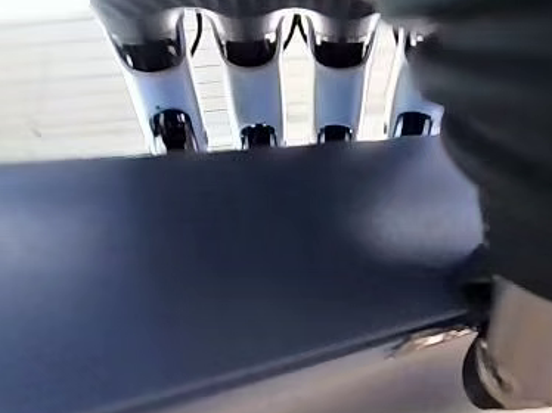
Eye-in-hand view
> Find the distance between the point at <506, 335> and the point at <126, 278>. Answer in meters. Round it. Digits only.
0.08
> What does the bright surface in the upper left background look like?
A pale surface with thin lines
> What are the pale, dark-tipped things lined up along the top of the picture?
Robotic gripper fingers
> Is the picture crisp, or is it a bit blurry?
It's somewhat blurry, with soft edges and little fine detail.
